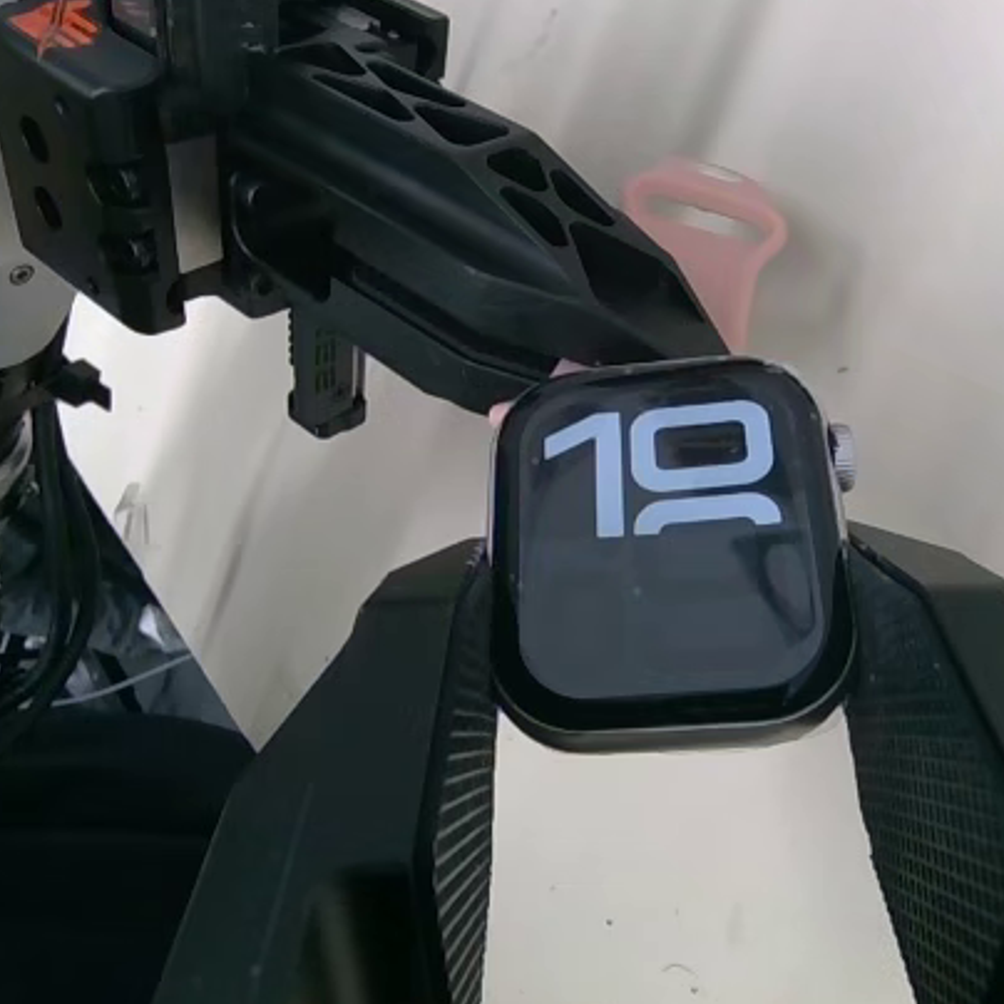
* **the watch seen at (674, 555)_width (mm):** 33
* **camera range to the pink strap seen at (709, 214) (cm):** 19.5
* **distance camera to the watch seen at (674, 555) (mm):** 90
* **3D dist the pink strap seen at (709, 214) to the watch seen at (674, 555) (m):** 0.122
